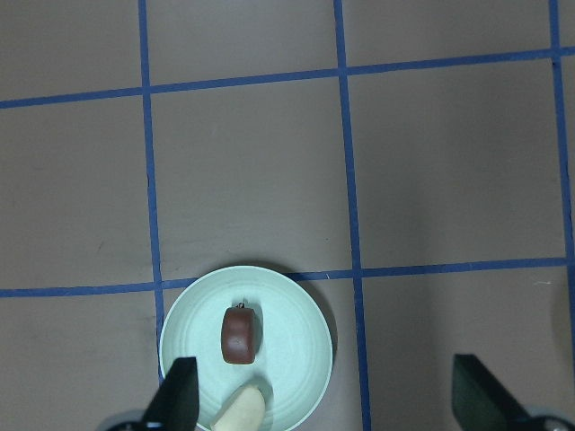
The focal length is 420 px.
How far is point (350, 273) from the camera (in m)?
0.496
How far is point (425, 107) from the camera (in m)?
0.494
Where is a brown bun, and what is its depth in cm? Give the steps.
Location: (239, 334)
Endpoints: (238, 306), (238, 364)
Apparent size = 364 - 306 = 58 px
Real size ≈ 6.3 cm
Depth = focal length * real size / apparent size = 420 * 6.3 / 58 = 45.6 cm
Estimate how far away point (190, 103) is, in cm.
51.6
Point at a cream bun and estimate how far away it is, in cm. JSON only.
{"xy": [241, 412], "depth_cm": 46.0}
